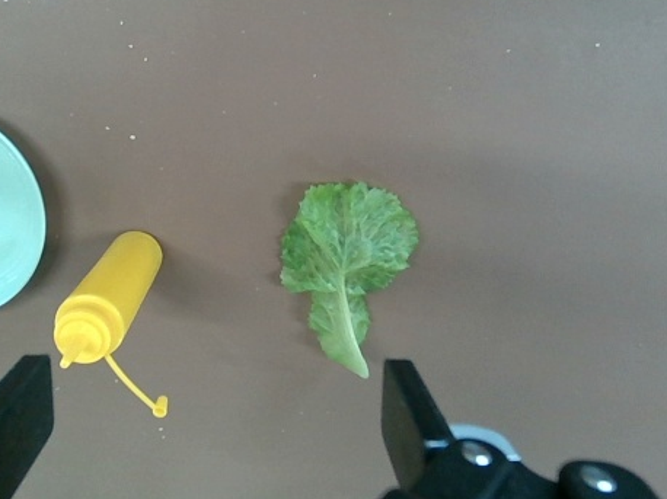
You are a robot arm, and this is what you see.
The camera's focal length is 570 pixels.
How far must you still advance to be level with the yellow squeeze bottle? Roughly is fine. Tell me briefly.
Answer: Around 184 millimetres to go.
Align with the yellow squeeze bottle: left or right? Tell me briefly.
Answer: From what I can see, left.
